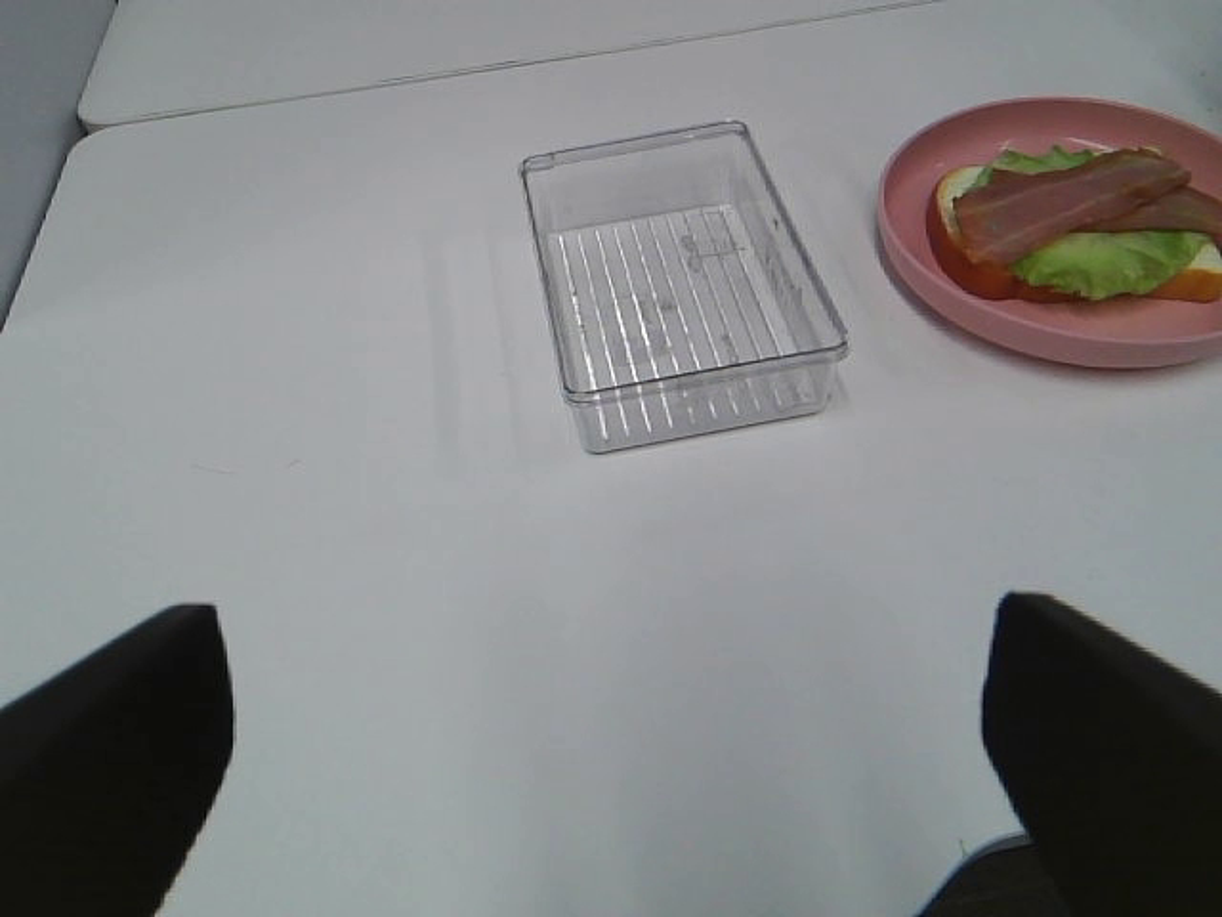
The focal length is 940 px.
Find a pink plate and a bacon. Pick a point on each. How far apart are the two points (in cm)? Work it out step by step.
Pink plate: pixel (1135, 333), depth ~ 47.5 cm
Bacon: pixel (1012, 218), depth ~ 49.7 cm
Offset across the image ~ 8.0 cm
Depth offset = 49.7 - 47.5 = 2.2 cm
Total distance = sqrt(offset across the image**2 + depth offset**2) = sqrt(8.0**2 + 2.2**2) = 8.3 cm
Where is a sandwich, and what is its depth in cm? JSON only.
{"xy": [1058, 224], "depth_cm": 49.1}
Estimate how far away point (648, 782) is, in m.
0.36
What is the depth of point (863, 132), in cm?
61.5
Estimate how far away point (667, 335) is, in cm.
50.9
